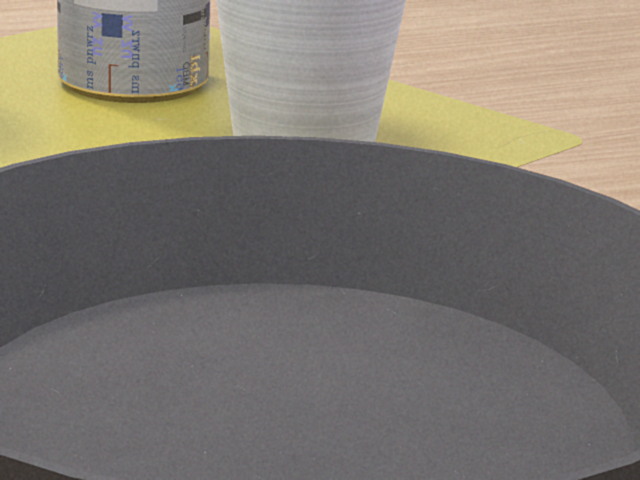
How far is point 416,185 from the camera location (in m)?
0.574

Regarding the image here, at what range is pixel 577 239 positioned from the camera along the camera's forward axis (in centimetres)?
54.3

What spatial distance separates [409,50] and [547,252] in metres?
0.326

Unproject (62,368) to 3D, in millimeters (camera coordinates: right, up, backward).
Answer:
(-73, -37, -509)

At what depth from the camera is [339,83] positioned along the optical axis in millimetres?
659

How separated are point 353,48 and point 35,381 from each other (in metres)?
0.210

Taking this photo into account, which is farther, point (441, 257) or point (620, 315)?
point (441, 257)

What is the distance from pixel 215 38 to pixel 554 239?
0.351 meters

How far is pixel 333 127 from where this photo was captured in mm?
668

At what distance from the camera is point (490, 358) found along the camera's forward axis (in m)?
0.528

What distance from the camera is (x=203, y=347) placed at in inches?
20.71

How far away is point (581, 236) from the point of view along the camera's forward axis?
0.542m

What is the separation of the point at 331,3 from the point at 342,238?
107 mm

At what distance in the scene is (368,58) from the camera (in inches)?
26.00

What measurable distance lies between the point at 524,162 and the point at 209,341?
222mm

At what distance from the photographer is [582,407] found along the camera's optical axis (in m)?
0.501

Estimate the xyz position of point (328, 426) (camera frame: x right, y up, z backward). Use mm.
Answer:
(2, -50, -483)

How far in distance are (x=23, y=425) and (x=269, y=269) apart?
4.85 inches

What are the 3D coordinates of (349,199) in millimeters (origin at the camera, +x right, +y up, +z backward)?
(10, 13, -577)

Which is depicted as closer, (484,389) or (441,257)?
(484,389)
